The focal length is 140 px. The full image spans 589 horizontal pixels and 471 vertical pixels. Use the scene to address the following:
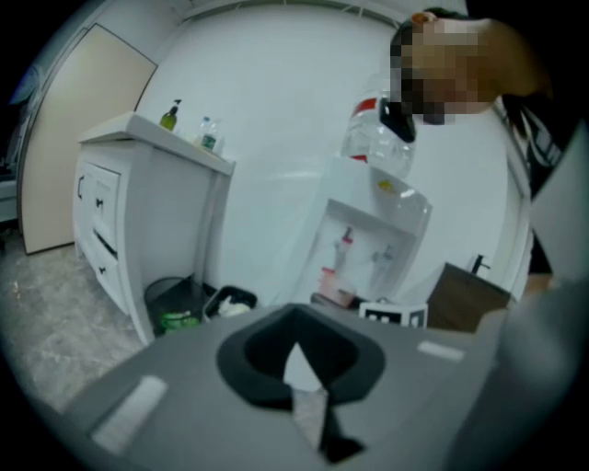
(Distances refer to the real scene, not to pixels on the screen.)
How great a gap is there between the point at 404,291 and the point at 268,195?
966mm

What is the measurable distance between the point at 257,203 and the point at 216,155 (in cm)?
30.7

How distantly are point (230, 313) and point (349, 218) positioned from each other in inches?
25.84

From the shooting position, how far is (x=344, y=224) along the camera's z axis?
32.9 cm

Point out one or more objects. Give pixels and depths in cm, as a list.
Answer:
- dispenser (368, 244): 33.4 cm

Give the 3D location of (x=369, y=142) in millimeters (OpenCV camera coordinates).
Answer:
(224, -286, 348)

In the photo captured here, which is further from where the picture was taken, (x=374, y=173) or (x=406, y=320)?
(x=374, y=173)

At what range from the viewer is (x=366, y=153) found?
1.165 feet

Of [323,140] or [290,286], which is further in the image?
[323,140]

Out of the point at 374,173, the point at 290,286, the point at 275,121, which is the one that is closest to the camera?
the point at 374,173

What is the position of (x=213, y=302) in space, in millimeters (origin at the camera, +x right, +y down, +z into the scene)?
(-388, 315, 564)

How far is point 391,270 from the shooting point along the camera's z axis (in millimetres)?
342

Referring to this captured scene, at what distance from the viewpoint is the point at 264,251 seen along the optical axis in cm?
70.4

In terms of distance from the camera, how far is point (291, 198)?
65.9 centimetres

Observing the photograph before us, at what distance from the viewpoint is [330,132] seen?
59.5 centimetres

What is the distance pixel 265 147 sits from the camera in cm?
63.1

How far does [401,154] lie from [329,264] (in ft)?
1.350

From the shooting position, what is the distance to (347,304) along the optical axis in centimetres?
25.9
